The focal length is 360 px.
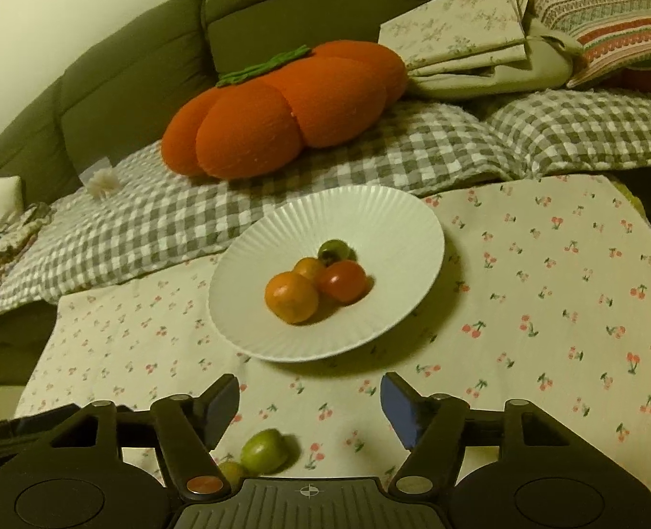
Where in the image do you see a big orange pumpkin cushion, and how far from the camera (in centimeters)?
(281, 112), 36.8 centimeters

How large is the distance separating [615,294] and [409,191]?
0.230 meters

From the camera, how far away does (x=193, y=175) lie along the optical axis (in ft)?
1.482

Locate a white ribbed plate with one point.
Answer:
(358, 213)

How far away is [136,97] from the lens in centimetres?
82.3

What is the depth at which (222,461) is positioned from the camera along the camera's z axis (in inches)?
8.89

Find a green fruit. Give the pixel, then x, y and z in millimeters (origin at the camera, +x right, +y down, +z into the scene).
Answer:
[265, 451], at (-38, 119, 205)

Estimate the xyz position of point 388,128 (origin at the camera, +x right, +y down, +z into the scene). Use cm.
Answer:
(8.1, -17.6, 43.4)

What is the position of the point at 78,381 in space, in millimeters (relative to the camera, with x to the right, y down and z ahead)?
(-298, 136, 339)

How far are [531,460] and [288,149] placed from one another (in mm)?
380

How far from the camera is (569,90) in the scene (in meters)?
0.405

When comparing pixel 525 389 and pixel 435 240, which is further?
pixel 435 240

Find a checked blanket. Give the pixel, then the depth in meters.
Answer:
(176, 213), 0.445 meters

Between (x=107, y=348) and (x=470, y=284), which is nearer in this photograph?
(x=470, y=284)

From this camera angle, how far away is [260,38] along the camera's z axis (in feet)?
2.470

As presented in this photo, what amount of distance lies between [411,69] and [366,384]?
0.493 m

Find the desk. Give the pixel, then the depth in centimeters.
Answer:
(549, 260), 26.8 centimeters

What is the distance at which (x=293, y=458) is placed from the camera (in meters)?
0.217

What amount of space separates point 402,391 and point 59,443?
0.333 feet

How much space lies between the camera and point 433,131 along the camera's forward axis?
411 millimetres

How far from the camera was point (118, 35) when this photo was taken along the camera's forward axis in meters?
0.799

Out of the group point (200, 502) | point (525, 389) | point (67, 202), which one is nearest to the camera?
point (200, 502)
